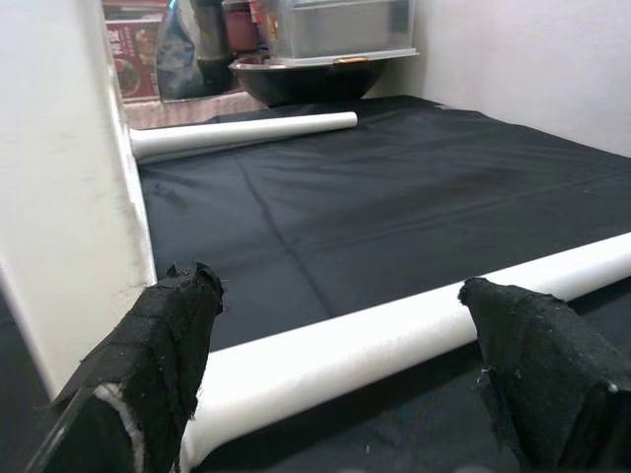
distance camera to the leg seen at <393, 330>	18.4 centimeters
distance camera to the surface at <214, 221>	36.3 centimeters
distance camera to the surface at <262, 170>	47.2 centimeters
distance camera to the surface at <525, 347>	7.7 centimeters
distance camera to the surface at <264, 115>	71.4 centimeters
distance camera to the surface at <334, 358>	17.4 centimeters
